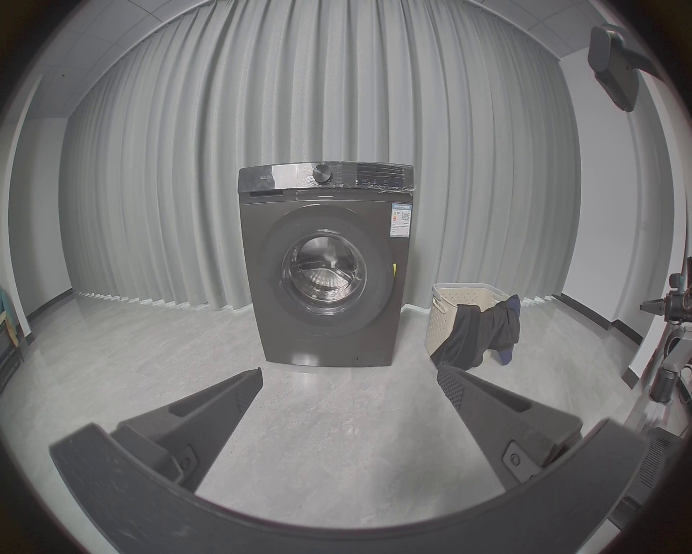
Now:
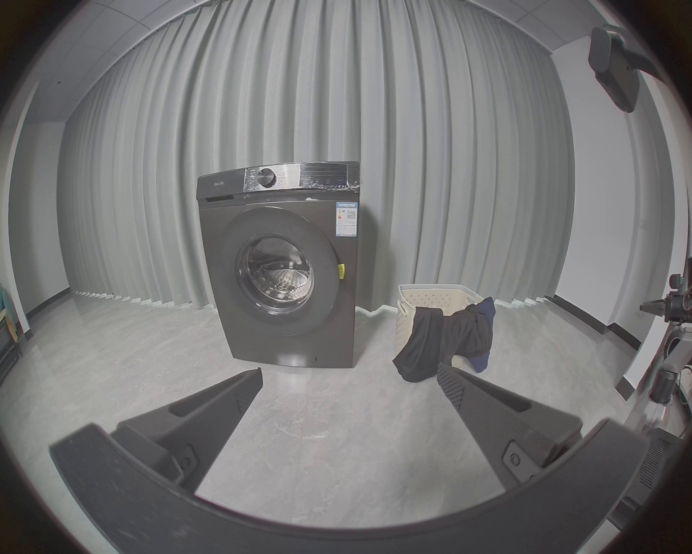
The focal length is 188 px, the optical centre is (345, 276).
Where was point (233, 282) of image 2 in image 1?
[277, 282]
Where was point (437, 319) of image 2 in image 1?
[476, 315]
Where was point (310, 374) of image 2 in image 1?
[349, 374]
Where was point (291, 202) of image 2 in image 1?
[347, 200]
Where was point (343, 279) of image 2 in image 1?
[394, 278]
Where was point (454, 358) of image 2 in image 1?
[485, 352]
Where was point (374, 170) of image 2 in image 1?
hidden
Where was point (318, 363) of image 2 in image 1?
[358, 363]
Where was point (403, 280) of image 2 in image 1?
[428, 279]
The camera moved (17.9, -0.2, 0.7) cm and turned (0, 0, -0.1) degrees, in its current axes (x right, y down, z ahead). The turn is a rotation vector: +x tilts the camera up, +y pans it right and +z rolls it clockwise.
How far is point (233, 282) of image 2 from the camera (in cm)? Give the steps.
Same point in image 1: (277, 282)
Lens distortion: too large to triangulate
Depth ≈ 63.9 cm
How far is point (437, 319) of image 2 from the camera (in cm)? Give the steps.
Same point in image 1: (476, 315)
Lens distortion: too large to triangulate
Depth ≈ 62.9 cm
